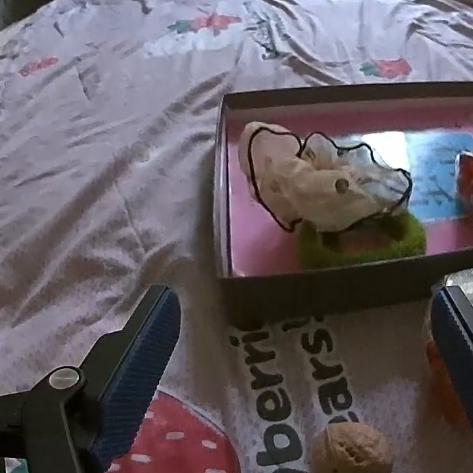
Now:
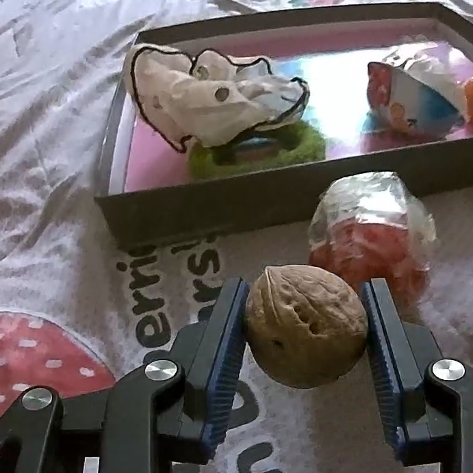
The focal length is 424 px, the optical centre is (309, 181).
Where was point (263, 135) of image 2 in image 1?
[372, 223]
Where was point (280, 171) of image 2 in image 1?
[395, 263]
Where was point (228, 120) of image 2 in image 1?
[339, 207]
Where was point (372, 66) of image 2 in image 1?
[464, 158]
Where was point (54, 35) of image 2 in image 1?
[125, 82]
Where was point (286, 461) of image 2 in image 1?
out of view
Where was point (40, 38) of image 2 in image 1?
[110, 83]
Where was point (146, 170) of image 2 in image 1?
[252, 247]
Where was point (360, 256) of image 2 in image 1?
out of view
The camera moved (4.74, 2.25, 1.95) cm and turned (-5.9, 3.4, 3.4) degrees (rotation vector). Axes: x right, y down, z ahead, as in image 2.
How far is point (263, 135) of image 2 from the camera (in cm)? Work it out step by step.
Same point in image 1: (372, 223)
Lens distortion: small
Corrected for the turn = (372, 223) rotated by (5.9, -3.4, -3.4) degrees = (347, 176)
Disparity in x = 347 - 263 = 84 px
Pixels from centre = 347 - 309 = 38 px
Depth = (focal length · move right - pixels from centre · move ahead) / disparity = (424 · 4.74 - 38 · 1.95) / 84 = (2009.76 - 74.1) / 84 = 1935.66 / 84 = 23.0 cm
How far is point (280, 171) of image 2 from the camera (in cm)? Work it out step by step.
Same point in image 1: (395, 263)
Lens distortion: small
Corrected for the turn = (395, 263) rotated by (5.9, -3.4, -3.4) degrees = (371, 213)
Disparity in x = 371 - 280 = 91 px
Pixels from centre = 371 - 309 = 62 px
Depth = (focal length · move right - pixels from centre · move ahead) / disparity = (424 · 4.74 - 62 · 1.95) / 91 = (2009.76 - 120.9) / 91 = 1888.86 / 91 = 20.8 cm
